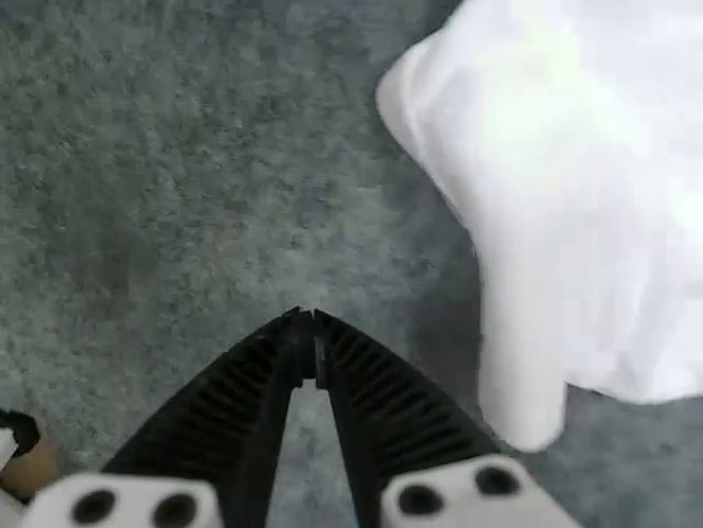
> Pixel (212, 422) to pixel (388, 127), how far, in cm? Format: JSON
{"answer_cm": 9.6}
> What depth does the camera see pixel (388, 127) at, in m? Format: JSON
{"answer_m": 0.148}
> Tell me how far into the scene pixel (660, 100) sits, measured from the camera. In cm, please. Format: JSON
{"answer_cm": 14.3}
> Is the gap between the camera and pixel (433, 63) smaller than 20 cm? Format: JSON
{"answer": true}
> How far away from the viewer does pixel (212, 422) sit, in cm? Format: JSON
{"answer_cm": 9.3}
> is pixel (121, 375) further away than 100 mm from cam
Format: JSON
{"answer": true}
